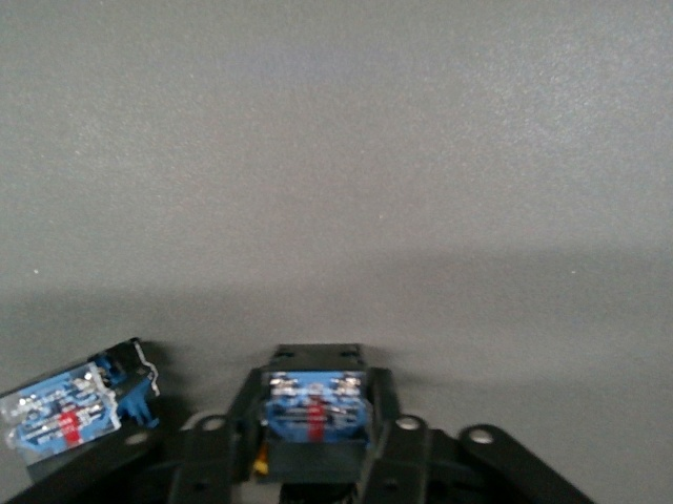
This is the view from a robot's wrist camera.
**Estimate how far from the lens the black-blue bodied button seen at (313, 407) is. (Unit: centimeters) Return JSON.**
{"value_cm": 13.3}

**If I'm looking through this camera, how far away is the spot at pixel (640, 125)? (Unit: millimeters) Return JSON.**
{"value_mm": 152}

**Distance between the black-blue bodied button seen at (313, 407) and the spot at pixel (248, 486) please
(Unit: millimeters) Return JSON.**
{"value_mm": 60}

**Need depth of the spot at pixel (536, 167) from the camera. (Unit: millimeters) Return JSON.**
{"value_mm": 153}

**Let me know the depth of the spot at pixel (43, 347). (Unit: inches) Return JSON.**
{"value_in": 6.2}

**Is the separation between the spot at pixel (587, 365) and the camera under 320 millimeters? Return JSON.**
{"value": true}

